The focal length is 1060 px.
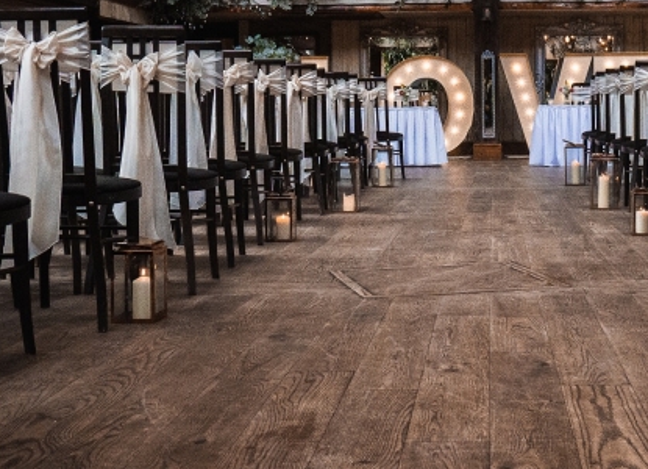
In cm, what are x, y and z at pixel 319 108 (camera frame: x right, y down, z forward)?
(-4, -107, 900)

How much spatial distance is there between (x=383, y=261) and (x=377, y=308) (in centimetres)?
117

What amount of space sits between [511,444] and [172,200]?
13.8ft

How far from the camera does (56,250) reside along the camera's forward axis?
5.59m

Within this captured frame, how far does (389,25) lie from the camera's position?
15.2m

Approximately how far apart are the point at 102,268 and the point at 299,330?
0.62 metres

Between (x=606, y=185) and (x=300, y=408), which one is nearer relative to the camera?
(x=300, y=408)

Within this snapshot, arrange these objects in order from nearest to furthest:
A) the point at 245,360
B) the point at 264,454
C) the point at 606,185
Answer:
the point at 264,454
the point at 245,360
the point at 606,185

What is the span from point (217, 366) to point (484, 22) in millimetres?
11933

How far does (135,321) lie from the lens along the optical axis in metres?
3.60

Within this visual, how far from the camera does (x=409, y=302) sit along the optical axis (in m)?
3.81

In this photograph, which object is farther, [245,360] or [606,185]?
[606,185]

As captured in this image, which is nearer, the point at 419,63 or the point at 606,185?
the point at 606,185

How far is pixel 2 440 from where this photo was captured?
7.74 ft

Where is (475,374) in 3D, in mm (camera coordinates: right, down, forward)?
(391, 355, 2741)

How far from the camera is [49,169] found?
136 inches

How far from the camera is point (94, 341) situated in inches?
131

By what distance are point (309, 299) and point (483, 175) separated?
7164mm

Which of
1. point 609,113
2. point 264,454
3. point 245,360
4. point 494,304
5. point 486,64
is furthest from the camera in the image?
point 486,64

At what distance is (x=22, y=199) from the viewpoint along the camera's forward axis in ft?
9.78

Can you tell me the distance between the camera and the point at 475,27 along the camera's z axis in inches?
566

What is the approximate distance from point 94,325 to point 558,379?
1.61 meters

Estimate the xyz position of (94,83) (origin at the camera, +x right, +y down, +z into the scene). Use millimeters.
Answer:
(-881, -590, 4178)
